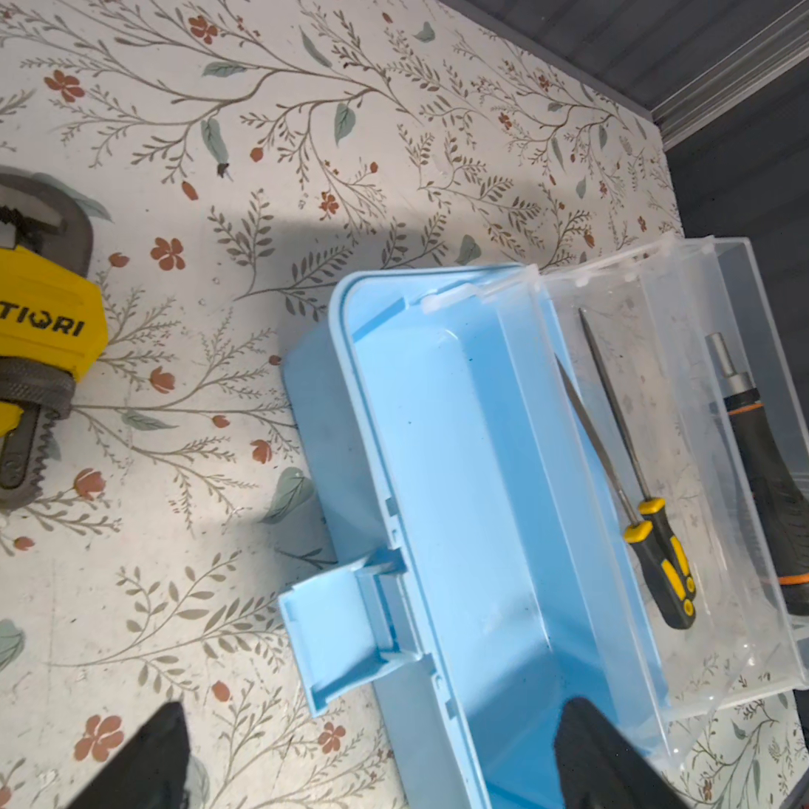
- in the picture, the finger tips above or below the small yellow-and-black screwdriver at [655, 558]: Below
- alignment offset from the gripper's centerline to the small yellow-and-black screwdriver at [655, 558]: Right: 16 cm / down: 9 cm
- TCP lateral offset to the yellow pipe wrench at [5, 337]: Left: 13 cm
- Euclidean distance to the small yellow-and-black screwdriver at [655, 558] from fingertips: 24 cm
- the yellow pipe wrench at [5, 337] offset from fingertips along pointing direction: 12 cm
